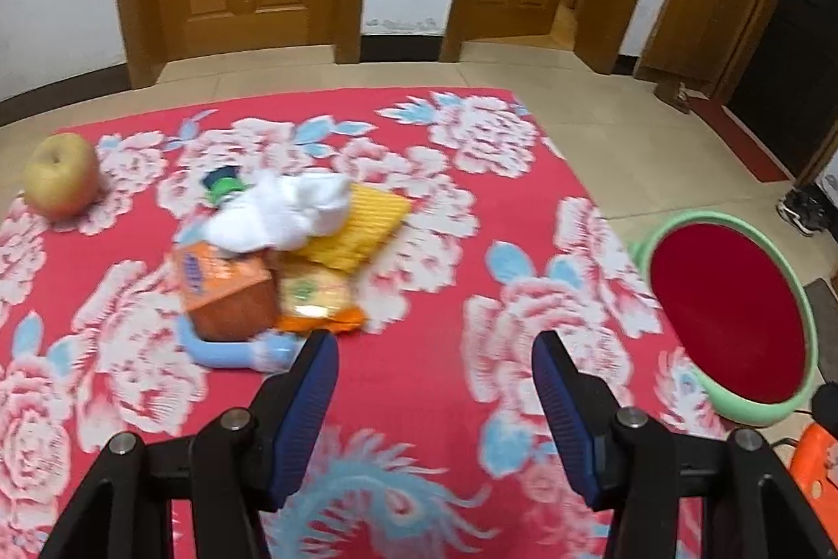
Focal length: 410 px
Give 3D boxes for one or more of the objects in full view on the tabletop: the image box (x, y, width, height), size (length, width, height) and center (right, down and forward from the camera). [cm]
brown box: [172, 241, 106, 101], [5.6, 4.4, 4.8], [-10.4, 1.3, 21.2] cm

